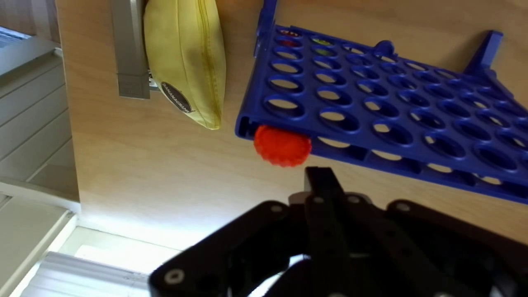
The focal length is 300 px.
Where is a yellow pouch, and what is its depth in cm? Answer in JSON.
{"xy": [185, 62], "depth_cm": 36.8}
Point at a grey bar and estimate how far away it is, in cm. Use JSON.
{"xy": [132, 49], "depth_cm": 36.5}
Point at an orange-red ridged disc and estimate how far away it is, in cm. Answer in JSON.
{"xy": [282, 147], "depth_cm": 16.3}
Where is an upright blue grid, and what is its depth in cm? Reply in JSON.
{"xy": [354, 99], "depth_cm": 20.6}
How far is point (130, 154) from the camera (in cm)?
52.2
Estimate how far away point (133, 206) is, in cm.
60.3
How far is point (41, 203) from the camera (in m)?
0.67
